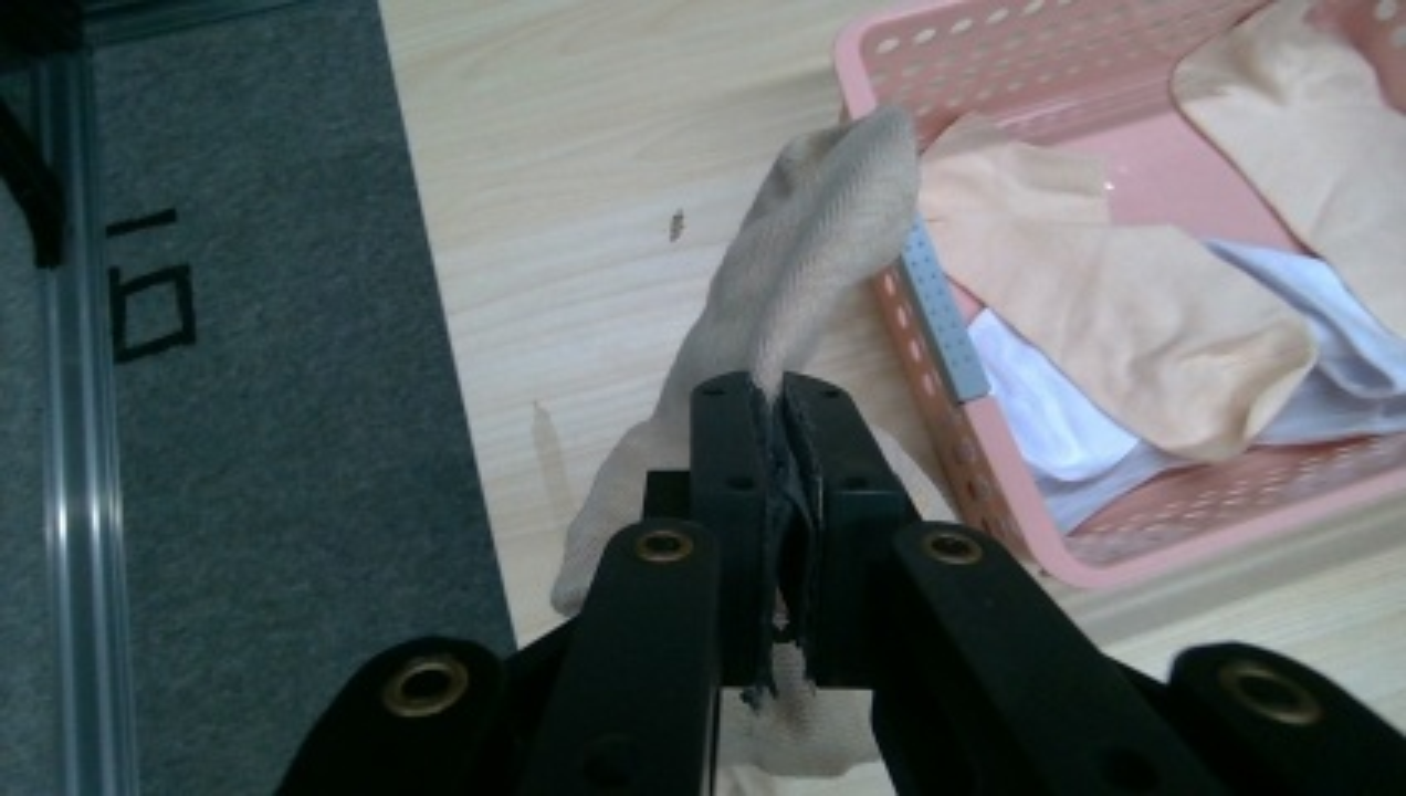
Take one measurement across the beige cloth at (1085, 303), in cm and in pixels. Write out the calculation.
Actual span: about 7.1 cm
Opposite edges: (1048, 354), (1143, 226)
Apparent span = sqrt((1143 - 1048)^2 + (354 - 226)^2) = 159 px
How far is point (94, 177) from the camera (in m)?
1.021
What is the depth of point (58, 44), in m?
1.050
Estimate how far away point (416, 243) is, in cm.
99.6
